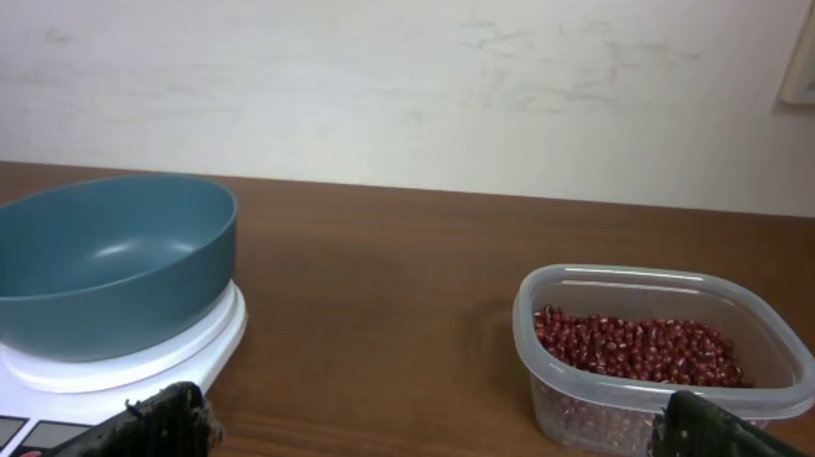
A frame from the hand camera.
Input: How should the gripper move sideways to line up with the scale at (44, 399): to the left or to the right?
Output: Left
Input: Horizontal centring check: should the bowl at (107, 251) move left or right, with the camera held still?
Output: Right
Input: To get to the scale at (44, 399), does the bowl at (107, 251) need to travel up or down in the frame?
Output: Down
